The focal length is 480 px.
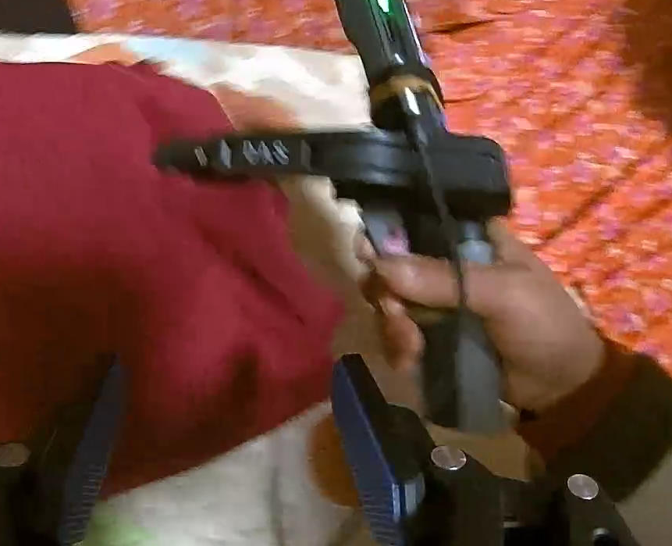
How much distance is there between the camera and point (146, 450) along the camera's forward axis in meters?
0.188

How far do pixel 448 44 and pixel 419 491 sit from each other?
668 mm

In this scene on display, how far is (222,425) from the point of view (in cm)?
21.5

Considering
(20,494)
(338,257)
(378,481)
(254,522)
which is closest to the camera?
(20,494)

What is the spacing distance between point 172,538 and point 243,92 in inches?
15.10

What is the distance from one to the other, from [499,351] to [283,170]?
122mm

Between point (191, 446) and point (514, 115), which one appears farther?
point (514, 115)

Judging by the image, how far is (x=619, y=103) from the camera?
1.887 ft

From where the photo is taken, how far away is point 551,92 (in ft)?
1.996

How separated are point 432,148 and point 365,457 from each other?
0.124 metres

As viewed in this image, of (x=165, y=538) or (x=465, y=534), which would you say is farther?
(x=165, y=538)

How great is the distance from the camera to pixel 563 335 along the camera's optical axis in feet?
0.675

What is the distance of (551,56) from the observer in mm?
615

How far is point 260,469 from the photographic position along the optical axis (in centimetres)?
23.8

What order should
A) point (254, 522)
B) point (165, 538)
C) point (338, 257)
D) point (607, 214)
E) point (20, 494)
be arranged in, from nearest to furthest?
point (20, 494) < point (165, 538) < point (254, 522) < point (338, 257) < point (607, 214)

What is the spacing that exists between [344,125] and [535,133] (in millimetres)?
289

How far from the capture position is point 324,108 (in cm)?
50.6

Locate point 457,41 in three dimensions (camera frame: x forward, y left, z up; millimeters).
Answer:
(631, -191, 327)

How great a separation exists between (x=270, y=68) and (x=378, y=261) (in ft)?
1.211

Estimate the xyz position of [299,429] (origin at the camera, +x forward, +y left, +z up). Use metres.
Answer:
(0.266, 0.018, -0.089)

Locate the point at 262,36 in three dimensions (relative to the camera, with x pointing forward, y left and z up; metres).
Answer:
(0.527, 0.078, 0.283)

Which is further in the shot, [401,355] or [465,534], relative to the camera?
[401,355]

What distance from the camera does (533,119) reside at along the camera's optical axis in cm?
61.2
